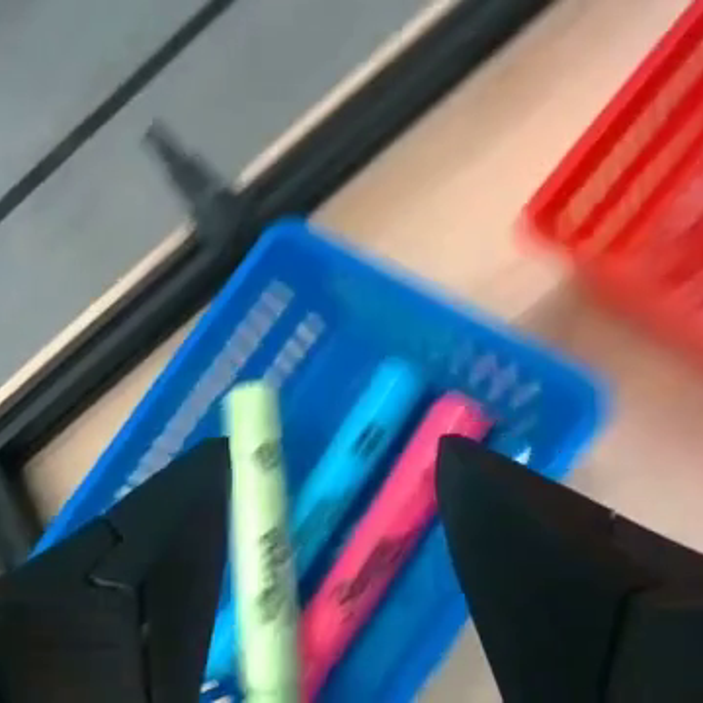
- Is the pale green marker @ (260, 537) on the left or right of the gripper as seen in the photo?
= left
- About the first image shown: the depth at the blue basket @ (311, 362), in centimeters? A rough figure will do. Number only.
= 23
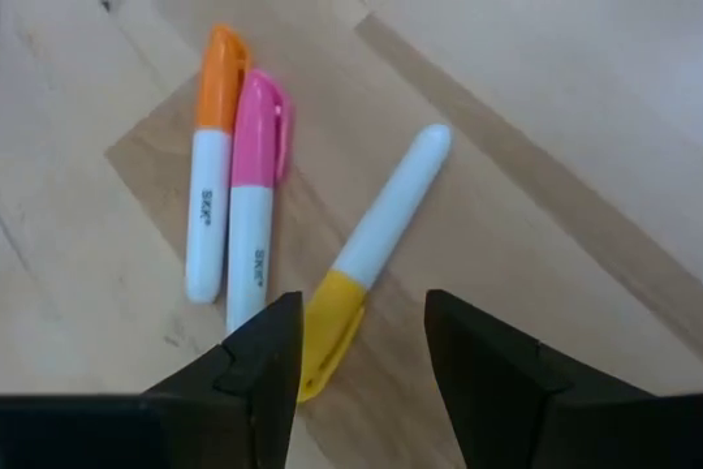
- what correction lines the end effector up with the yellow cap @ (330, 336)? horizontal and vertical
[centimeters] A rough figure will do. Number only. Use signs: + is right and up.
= -1, -1
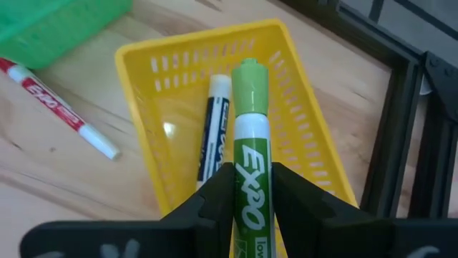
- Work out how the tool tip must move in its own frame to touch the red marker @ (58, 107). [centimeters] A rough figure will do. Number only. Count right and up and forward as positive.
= -13, 1, 6
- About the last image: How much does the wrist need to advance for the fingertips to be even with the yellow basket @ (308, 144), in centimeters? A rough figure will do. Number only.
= 6
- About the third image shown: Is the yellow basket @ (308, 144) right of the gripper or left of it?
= right
